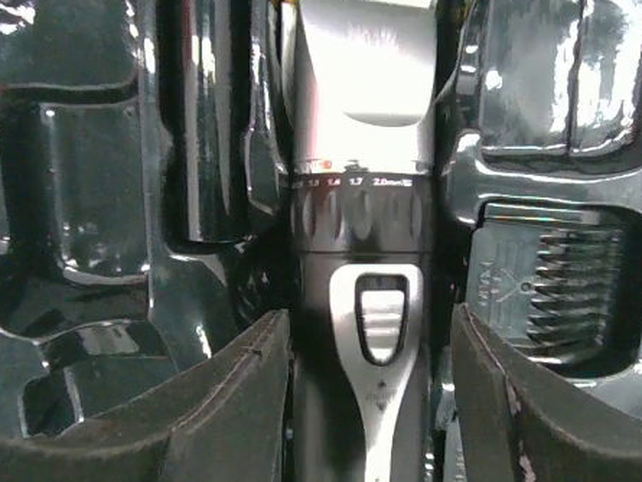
Is there a clipper in this image? (yes/no)
yes
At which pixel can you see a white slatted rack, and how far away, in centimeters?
not in frame
I want to know how far the surface at 326,381 is from the surface at 429,332. Answer in centimeters. Digits only.
3.2
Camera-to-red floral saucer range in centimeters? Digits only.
no red floral saucer in this image
depth of the surface at 544,136
Answer in centimeters. Digits only.
15.4
